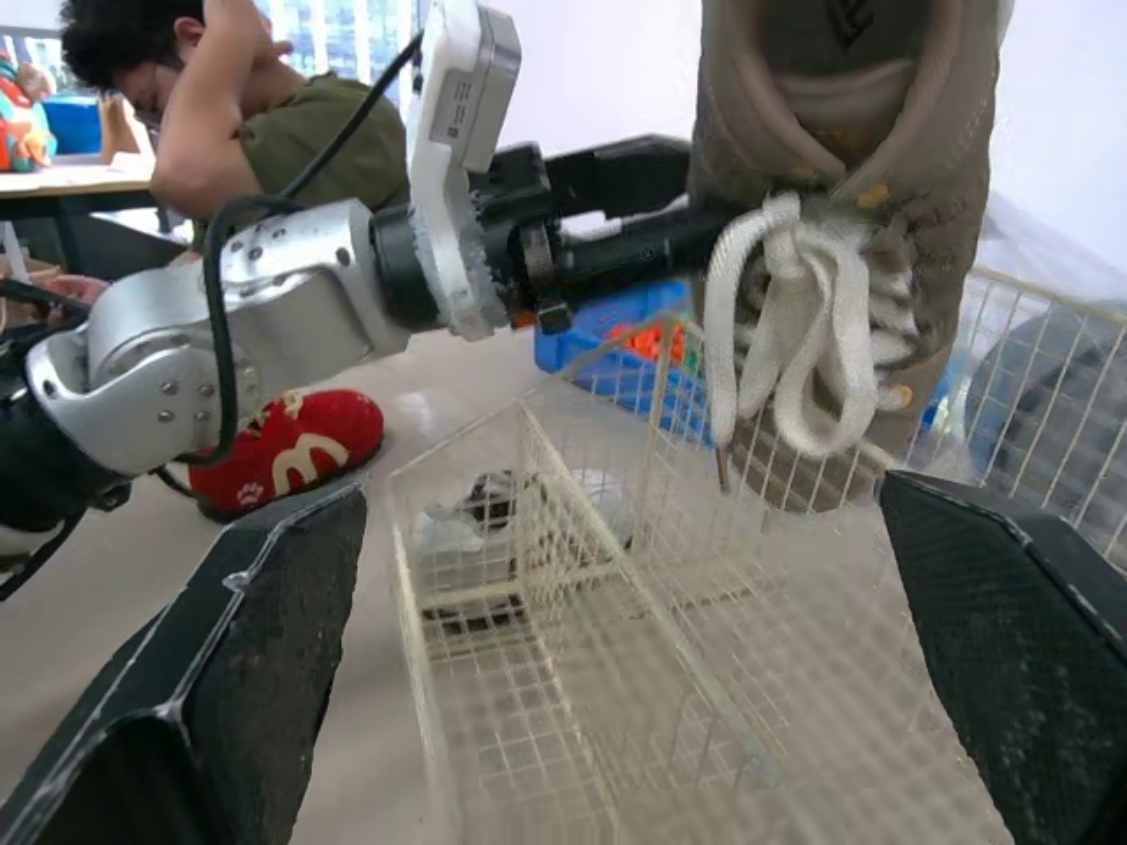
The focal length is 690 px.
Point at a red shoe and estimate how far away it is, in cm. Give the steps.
Pixel: (310, 439)
Opposite edges: (192, 487), (377, 408)
Span in pixels = sqrt((377 - 192)**2 + (487 - 408)**2) = 201 px
Actual span ~ 13.4 cm
Depth = focal length * actual span / span in pixels = 690 * 13.4 / 201 = 46.0 cm
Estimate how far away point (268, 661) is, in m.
0.07
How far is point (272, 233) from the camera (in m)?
0.24
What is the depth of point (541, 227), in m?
0.23
